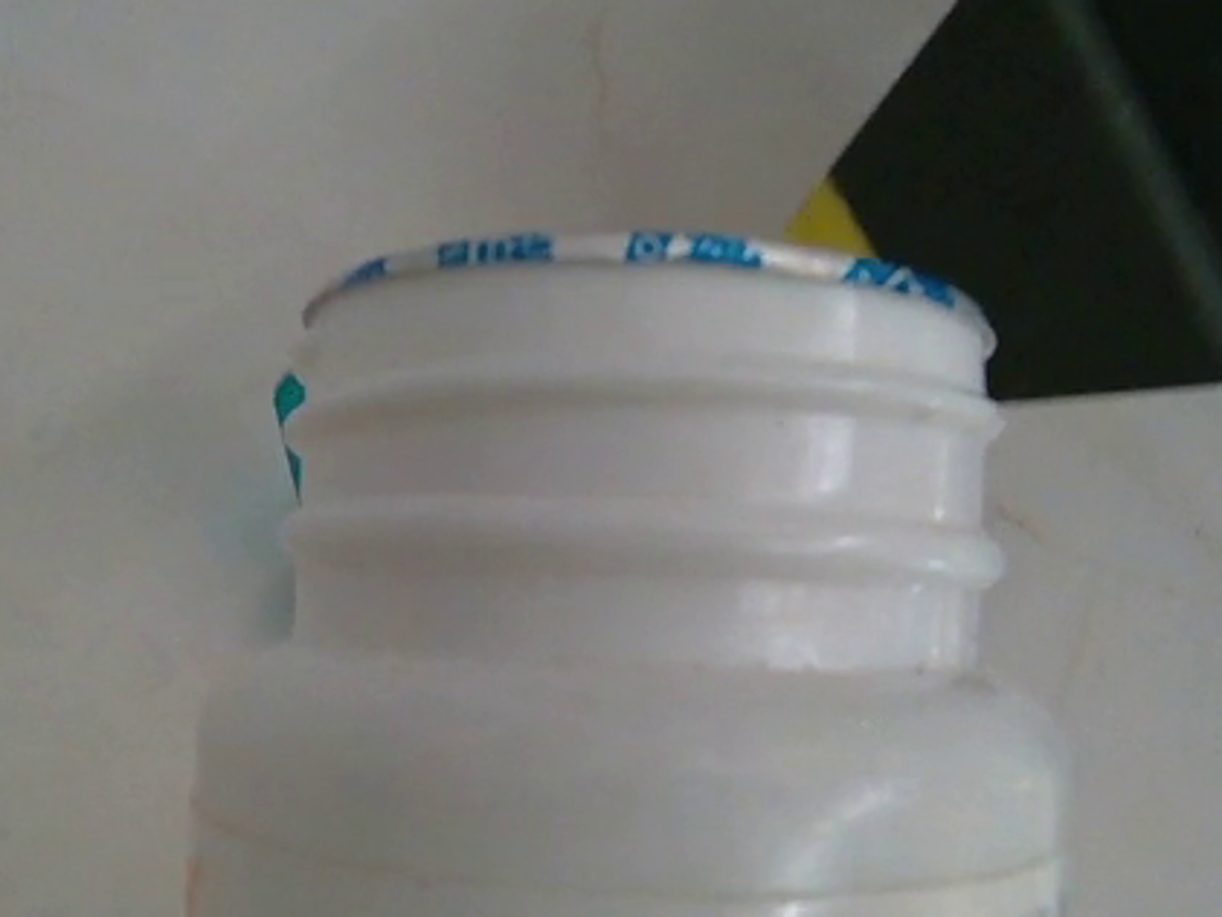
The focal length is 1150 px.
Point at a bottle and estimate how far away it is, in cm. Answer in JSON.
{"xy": [619, 845], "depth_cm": 4.7}
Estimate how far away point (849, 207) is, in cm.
14.5
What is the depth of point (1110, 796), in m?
0.241
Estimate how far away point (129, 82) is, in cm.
21.6
